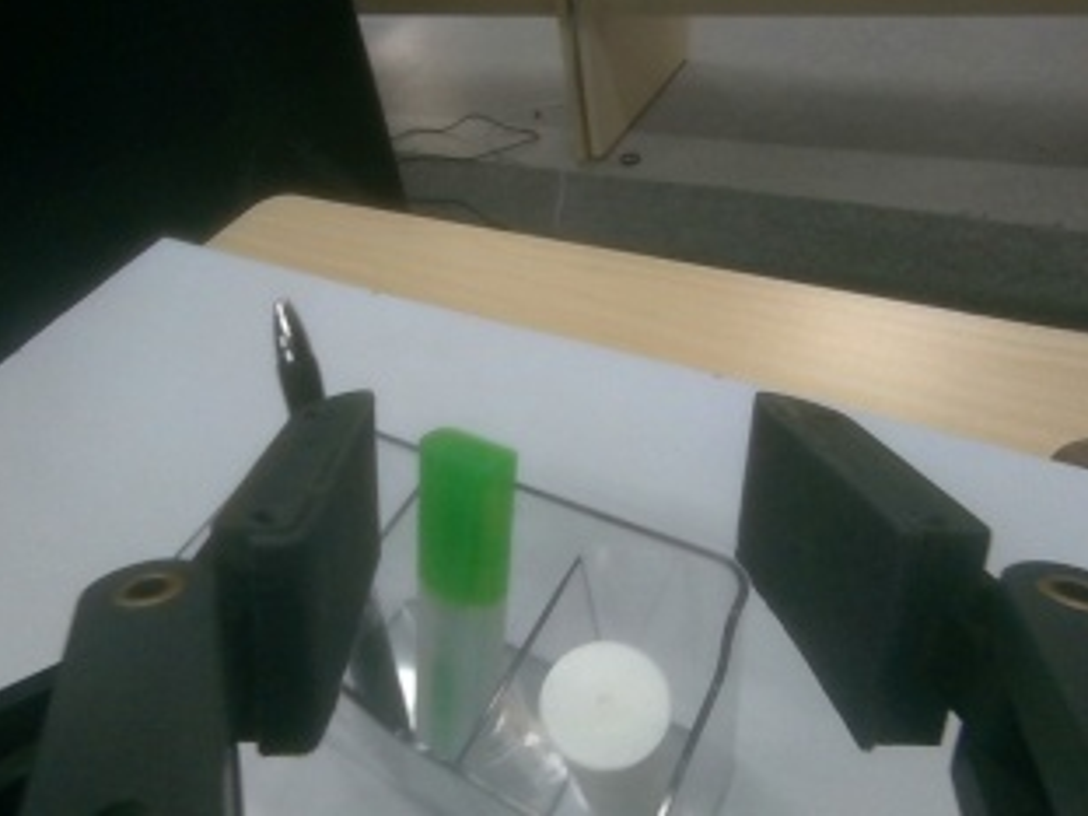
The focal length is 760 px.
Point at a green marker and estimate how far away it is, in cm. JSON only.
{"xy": [470, 467], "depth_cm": 17.9}
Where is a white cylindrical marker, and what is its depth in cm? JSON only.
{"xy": [603, 695], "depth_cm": 15.7}
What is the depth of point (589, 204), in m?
1.707
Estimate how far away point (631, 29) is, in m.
1.802
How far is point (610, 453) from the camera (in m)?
0.319
